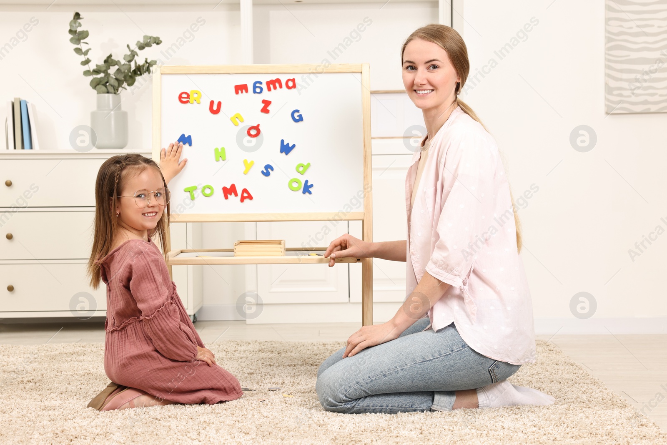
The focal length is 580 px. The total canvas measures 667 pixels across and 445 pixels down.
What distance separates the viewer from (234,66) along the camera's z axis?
1.82 metres

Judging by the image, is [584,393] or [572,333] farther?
[572,333]

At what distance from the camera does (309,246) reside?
2.91 meters

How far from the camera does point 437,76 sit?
4.67ft

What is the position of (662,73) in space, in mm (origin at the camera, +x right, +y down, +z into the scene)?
(1397, -634, 2471)

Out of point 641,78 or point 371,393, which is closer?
point 371,393

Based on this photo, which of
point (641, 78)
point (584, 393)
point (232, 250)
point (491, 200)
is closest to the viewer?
point (491, 200)

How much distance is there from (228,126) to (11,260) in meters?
1.41

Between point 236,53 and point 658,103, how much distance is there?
198 centimetres

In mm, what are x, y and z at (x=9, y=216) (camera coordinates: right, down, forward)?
(-1431, -28, 2568)

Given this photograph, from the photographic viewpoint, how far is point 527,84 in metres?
2.51

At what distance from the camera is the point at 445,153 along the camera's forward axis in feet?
4.50

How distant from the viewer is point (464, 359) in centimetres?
132

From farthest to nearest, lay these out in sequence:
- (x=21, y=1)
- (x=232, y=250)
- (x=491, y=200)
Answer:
(x=21, y=1)
(x=232, y=250)
(x=491, y=200)

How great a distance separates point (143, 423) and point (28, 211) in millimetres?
1637

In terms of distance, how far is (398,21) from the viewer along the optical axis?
9.79ft

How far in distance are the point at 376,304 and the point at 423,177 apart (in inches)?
60.3

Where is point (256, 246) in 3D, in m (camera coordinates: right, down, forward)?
(-0.23, 0.07, 1.76)

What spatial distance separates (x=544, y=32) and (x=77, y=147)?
231cm

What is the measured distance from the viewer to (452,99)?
4.82 feet

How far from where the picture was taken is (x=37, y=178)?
2.57 metres

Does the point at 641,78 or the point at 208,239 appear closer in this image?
the point at 641,78

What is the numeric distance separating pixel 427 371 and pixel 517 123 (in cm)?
154
